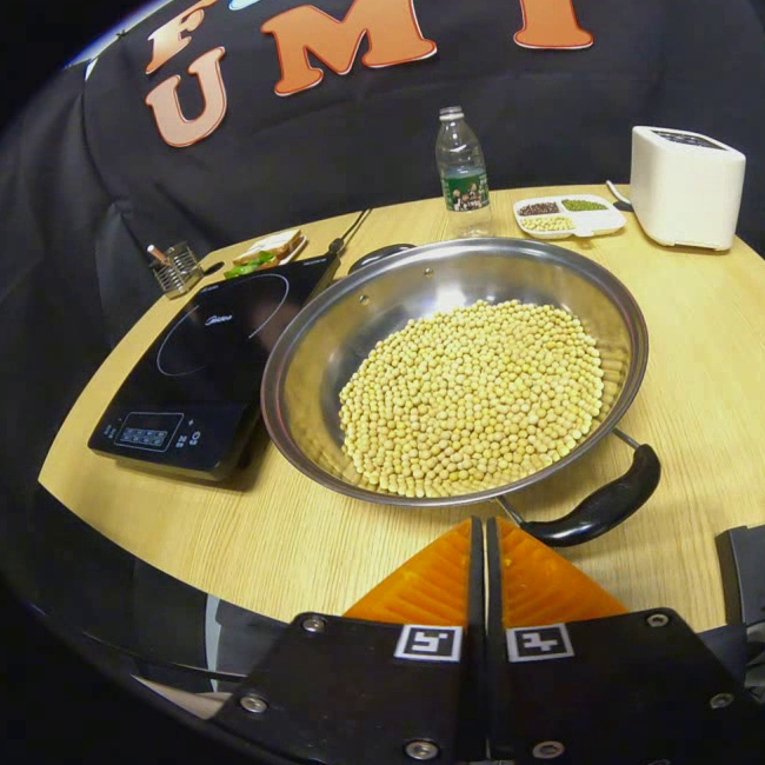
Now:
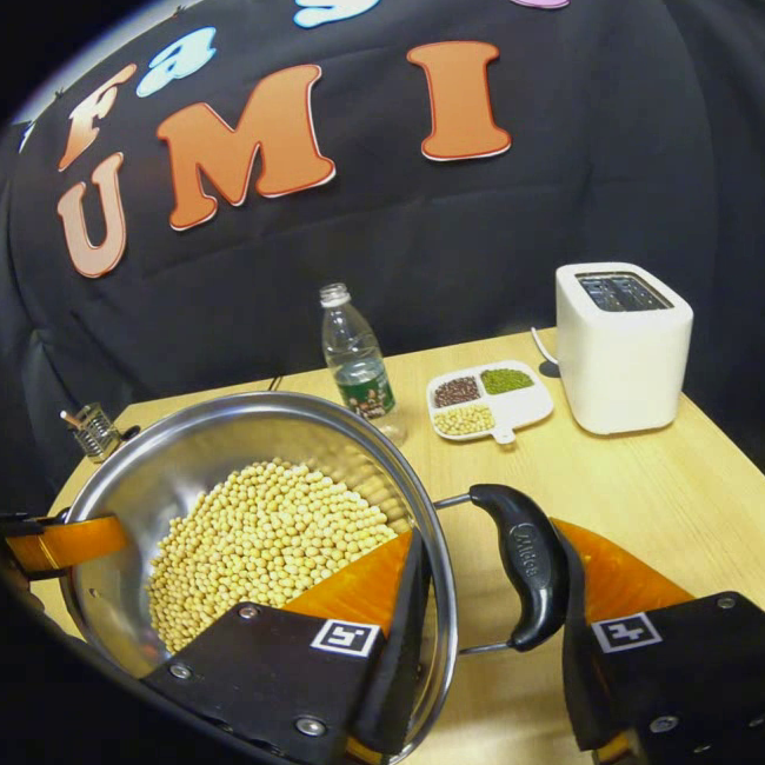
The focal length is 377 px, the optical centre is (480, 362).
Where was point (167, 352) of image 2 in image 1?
[257, 203]
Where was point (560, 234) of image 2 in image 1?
[637, 111]
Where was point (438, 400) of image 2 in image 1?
[524, 213]
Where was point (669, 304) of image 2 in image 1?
[729, 150]
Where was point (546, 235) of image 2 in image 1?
[624, 111]
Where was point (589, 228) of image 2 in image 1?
[662, 110]
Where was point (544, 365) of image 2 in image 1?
[617, 203]
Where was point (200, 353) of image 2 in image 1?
[292, 201]
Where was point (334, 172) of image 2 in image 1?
[436, 49]
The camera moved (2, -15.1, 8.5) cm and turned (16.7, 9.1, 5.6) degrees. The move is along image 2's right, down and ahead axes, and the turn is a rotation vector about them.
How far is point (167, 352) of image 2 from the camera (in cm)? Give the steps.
Same point in image 1: (257, 203)
Lens distortion: too large to triangulate
Depth ≈ 66.1 cm
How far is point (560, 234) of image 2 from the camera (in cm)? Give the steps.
Same point in image 1: (637, 111)
Lens distortion: too large to triangulate
Depth ≈ 72.9 cm
